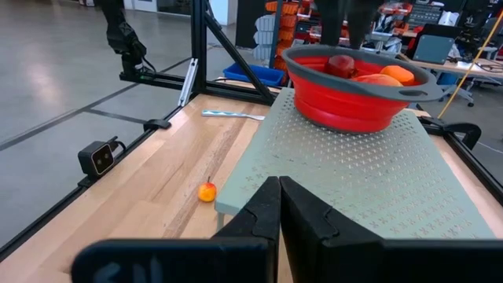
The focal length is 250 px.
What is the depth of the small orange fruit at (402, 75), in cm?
31.8
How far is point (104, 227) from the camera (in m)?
0.351
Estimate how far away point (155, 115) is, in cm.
245.0
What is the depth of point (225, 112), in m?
0.688
